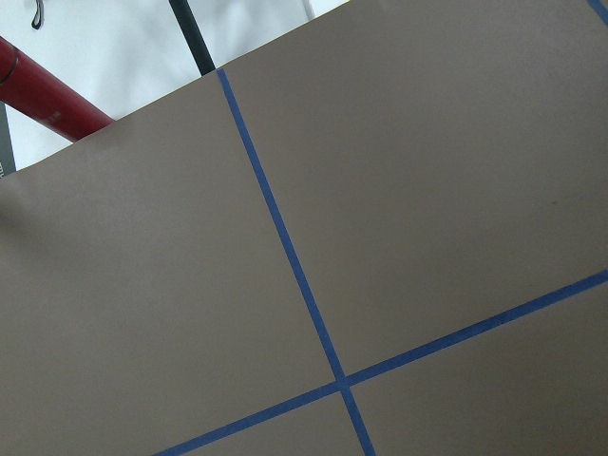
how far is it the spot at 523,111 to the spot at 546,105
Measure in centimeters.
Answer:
approx. 2.2 cm
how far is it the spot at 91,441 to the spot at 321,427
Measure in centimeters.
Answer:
approx. 25.5 cm
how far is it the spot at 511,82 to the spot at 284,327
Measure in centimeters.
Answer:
approx. 35.0 cm
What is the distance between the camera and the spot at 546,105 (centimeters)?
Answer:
approx. 45.0 cm
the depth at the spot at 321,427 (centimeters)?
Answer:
approx. 42.9 cm
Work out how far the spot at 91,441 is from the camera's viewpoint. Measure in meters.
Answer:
approx. 0.477 m
